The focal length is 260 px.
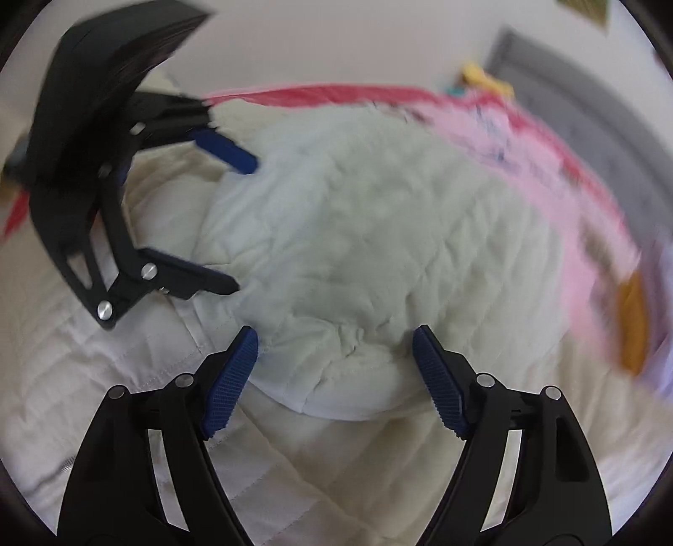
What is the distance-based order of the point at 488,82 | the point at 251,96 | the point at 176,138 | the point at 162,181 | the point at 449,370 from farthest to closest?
the point at 488,82 > the point at 251,96 > the point at 162,181 > the point at 176,138 > the point at 449,370

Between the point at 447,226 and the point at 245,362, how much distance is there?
0.438 ft

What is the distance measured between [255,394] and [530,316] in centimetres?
16.7

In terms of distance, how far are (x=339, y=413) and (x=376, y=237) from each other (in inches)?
3.71

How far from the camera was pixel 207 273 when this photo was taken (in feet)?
0.395

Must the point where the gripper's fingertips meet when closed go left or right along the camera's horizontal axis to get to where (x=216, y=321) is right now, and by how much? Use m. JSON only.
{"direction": "left", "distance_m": 0.063}

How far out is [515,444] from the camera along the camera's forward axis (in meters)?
0.093

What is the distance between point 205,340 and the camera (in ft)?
0.397

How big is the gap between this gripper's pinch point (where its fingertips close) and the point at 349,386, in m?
0.030

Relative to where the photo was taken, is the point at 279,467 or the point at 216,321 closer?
the point at 279,467

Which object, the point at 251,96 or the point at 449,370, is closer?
the point at 449,370

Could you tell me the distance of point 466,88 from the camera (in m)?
0.954

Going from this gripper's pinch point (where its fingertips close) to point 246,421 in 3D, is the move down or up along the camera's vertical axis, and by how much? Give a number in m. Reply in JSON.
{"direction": "down", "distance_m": 0.040}

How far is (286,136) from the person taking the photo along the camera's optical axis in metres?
0.193

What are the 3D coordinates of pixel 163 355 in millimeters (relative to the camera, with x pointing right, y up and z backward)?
(-92, -48, -110)

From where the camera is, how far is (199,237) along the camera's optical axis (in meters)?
0.150

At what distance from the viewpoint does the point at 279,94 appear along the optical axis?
0.448 metres

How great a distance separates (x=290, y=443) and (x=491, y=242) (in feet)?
0.542

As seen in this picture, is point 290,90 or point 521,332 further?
point 290,90

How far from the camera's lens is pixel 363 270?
13.2 cm

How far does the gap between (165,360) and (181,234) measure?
0.084 meters

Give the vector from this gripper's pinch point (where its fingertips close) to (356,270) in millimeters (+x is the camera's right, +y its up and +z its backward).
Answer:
(10, 34, -3)

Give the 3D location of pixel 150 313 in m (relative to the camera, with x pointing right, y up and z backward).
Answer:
(-0.107, -0.027, -0.120)

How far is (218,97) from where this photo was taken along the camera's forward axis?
0.405 m

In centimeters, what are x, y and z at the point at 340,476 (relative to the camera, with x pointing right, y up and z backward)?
(0.3, -10.2, -9.5)

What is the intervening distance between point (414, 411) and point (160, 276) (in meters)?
0.137

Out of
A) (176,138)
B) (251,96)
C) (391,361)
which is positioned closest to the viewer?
(391,361)
